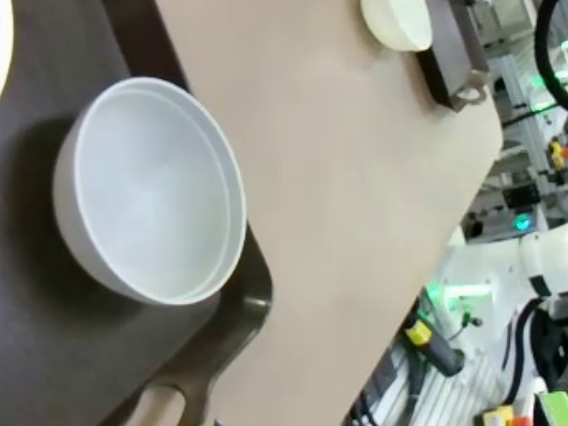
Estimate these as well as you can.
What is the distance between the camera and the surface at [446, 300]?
100 cm

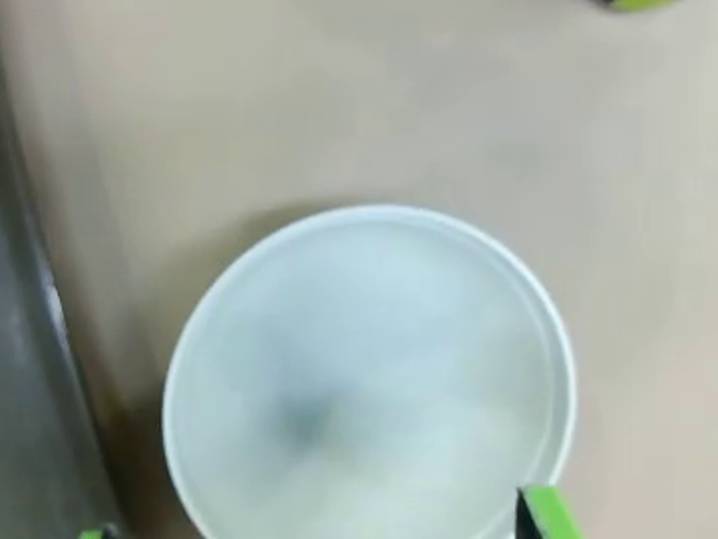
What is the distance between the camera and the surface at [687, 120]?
25 cm

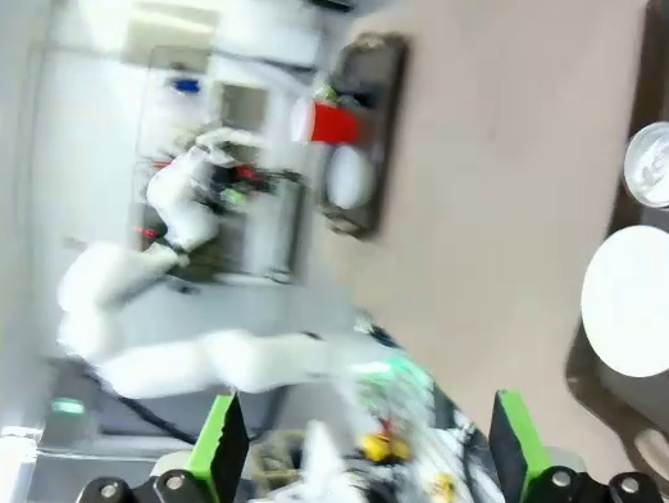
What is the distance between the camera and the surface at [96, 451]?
371 cm

